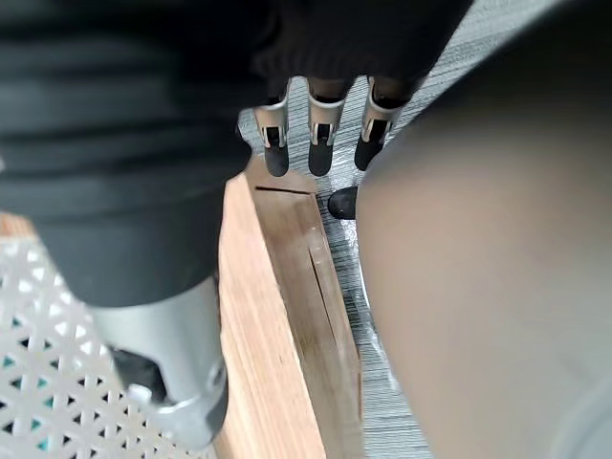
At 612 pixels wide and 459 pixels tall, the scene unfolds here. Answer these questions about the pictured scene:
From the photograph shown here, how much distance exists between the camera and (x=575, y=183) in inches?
2.49

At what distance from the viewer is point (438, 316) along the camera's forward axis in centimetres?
8.2

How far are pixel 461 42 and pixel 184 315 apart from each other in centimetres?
81.6

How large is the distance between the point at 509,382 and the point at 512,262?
3.0 centimetres

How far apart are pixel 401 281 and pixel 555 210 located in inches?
1.67

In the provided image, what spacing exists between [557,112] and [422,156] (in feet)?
0.11

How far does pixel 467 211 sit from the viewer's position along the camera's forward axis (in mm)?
77

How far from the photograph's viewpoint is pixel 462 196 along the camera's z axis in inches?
3.09

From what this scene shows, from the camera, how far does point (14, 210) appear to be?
0.162 ft

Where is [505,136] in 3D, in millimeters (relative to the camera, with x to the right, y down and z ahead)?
(52, -27, 73)

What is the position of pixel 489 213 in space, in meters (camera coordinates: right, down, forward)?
(0.049, -0.007, 0.074)

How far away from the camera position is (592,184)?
2.39 inches

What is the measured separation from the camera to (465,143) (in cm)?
8.0

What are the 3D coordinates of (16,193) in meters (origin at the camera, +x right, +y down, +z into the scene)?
(-0.046, -0.008, 0.047)

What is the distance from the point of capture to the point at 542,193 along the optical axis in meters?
0.07

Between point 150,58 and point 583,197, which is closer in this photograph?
point 150,58

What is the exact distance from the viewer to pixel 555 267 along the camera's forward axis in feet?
0.21

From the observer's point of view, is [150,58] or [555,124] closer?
[150,58]

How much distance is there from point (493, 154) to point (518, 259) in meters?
0.03

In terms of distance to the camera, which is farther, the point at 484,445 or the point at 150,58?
the point at 484,445

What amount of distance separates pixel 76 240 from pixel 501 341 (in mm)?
96
